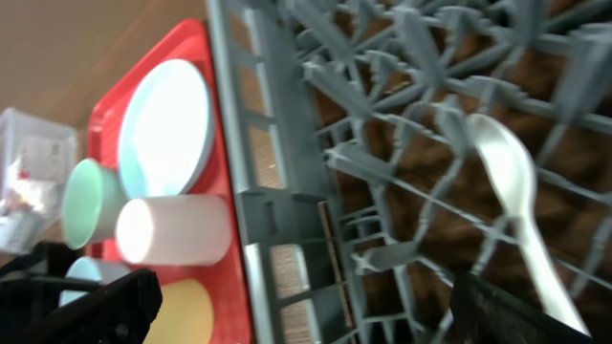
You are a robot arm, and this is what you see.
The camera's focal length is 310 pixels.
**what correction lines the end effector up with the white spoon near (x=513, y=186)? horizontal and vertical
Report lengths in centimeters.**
Right by 10.5 cm; up by 0.0 cm.

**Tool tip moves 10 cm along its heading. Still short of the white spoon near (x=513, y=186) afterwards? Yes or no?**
No.

